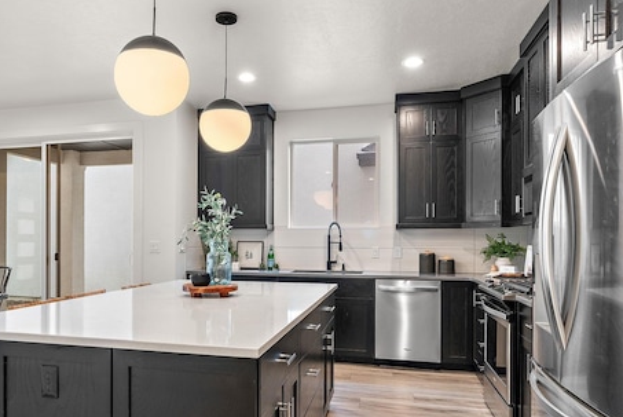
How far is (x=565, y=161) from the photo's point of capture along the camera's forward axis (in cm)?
163

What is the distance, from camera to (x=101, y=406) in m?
1.44

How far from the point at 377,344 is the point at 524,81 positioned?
256 centimetres

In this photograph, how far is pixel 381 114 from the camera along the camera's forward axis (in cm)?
529

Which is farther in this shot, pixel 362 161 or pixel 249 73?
pixel 362 161

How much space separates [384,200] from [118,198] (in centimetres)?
304

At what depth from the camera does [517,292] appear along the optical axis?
9.75ft

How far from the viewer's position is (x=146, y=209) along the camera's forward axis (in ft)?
15.4

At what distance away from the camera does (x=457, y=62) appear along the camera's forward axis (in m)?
4.16

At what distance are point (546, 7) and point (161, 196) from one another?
351cm

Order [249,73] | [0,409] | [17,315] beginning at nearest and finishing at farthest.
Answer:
[0,409]
[17,315]
[249,73]

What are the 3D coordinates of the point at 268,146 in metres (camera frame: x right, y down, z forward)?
(-0.48, -0.67, 5.19)

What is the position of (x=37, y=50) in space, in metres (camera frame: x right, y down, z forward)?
(-2.12, -1.22, 3.51)

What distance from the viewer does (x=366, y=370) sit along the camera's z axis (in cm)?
437

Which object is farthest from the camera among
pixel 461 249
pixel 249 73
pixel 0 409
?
pixel 461 249

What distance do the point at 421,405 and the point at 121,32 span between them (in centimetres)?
345

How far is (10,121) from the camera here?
4.99 metres

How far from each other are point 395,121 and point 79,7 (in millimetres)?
3317

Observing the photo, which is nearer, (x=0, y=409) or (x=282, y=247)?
(x=0, y=409)

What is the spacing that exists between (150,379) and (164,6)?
2.41 meters

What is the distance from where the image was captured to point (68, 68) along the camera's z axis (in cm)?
389

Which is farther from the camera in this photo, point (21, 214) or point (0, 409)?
point (21, 214)

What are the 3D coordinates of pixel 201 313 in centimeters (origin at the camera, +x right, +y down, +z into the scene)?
(-48, 45, 198)
